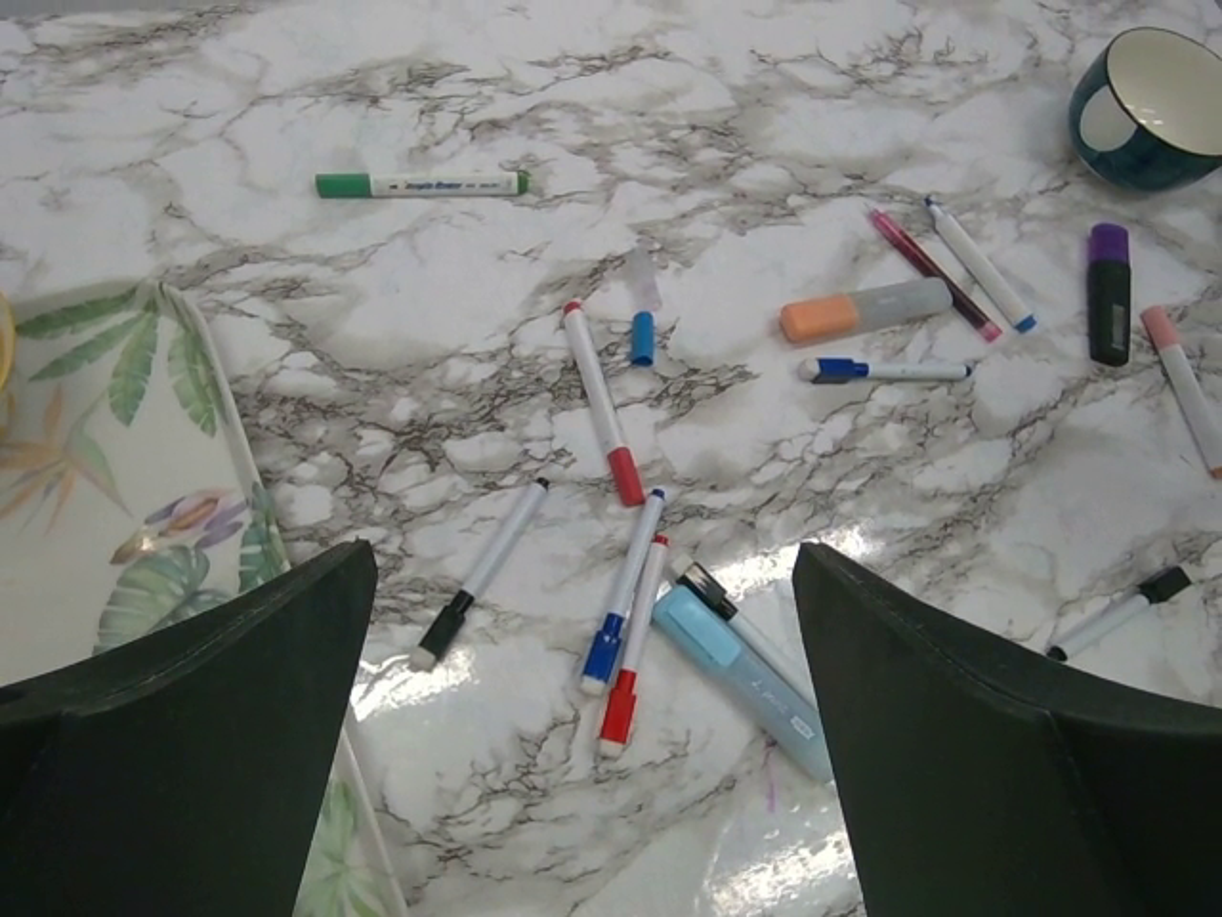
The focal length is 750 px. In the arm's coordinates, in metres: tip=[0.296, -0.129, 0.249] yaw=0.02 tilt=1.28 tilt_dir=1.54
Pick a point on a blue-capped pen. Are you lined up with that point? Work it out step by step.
Blue-capped pen: at (606, 652)
Spot straight below the gripper: (526, 692)
Offset right in the picture ≈ 0.036 m
Offset up in the picture ≈ 0.018 m
Picture right, in the arm's axes = (cos(yaw), sin(yaw)) = (cos(0.02), sin(0.02)) = (1.000, 0.020)
Picture up, in the arm's axes = (-sin(yaw), cos(yaw)) = (-0.020, 1.000)
Move = offset right × picture right + offset up × picture up = 0.036 × (1.000, 0.020) + 0.018 × (-0.020, 1.000) = (0.036, 0.019) m
Target = tip + move = (0.296, -0.129) + (0.036, 0.019) = (0.332, -0.110) m
Distance to move = √(0.036² + 0.019²) = 0.041 m
Lined up (within 0.02 m)? 0.041 ≥ 0.02, so no
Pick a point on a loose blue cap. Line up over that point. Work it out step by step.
Loose blue cap: at (644, 339)
Spot straight below the gripper: (526, 692)
Offset right in the picture ≈ 0.057 m
Offset up in the picture ≈ 0.194 m
Picture right, in the arm's axes = (cos(yaw), sin(yaw)) = (cos(0.02), sin(0.02)) = (1.000, 0.020)
Picture up, in the arm's axes = (-sin(yaw), cos(yaw)) = (-0.020, 1.000)
Move = offset right × picture right + offset up × picture up = 0.057 × (1.000, 0.020) + 0.194 × (-0.020, 1.000) = (0.053, 0.195) m
Target = tip + move = (0.296, -0.129) + (0.053, 0.195) = (0.349, 0.066) m
Distance to move = √(0.053² + 0.195²) = 0.202 m
Lined up before moving (within 0.02 m)? 0.202 ≥ 0.02, so no
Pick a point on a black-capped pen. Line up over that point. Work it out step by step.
Black-capped pen: at (480, 575)
Spot straight below the gripper: (526, 692)
Offset right in the picture ≈ -0.026 m
Offset up in the picture ≈ 0.054 m
Picture right, in the arm's axes = (cos(yaw), sin(yaw)) = (cos(0.02), sin(0.02)) = (1.000, 0.020)
Picture up, in the arm's axes = (-sin(yaw), cos(yaw)) = (-0.020, 1.000)
Move = offset right × picture right + offset up × picture up = -0.026 × (1.000, 0.020) + 0.054 × (-0.020, 1.000) = (-0.027, 0.053) m
Target = tip + move = (0.296, -0.129) + (-0.027, 0.053) = (0.269, -0.076) m
Distance to move = √((-0.027)² + 0.053²) = 0.059 m
Lined up before moving (within 0.02 m)? 0.059 ≥ 0.02, so no
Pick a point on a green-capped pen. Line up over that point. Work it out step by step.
Green-capped pen: at (422, 186)
Spot straight below the gripper: (526, 692)
Offset right in the picture ≈ -0.075 m
Offset up in the picture ≈ 0.285 m
Picture right, in the arm's axes = (cos(yaw), sin(yaw)) = (cos(0.02), sin(0.02)) = (1.000, 0.020)
Picture up, in the arm's axes = (-sin(yaw), cos(yaw)) = (-0.020, 1.000)
Move = offset right × picture right + offset up × picture up = -0.075 × (1.000, 0.020) + 0.285 × (-0.020, 1.000) = (-0.081, 0.283) m
Target = tip + move = (0.296, -0.129) + (-0.081, 0.283) = (0.215, 0.154) m
Distance to move = √((-0.081)² + 0.283²) = 0.294 m
Lined up before moving (within 0.02 m)? 0.294 ≥ 0.02, so no
